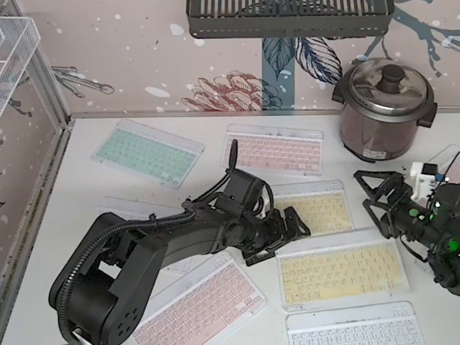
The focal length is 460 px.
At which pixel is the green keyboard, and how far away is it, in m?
(168, 158), 1.137 m
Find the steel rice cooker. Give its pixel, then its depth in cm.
(387, 103), 99.9 cm
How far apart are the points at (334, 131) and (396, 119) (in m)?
0.207
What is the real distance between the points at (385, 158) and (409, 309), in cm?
34.5
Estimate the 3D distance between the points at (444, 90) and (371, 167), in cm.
30.6
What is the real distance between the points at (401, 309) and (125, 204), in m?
0.634
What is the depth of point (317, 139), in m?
1.175
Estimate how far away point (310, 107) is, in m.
1.265
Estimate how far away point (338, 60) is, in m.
1.171
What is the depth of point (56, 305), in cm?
51.4
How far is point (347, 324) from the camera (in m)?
0.872
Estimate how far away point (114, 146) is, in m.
1.169
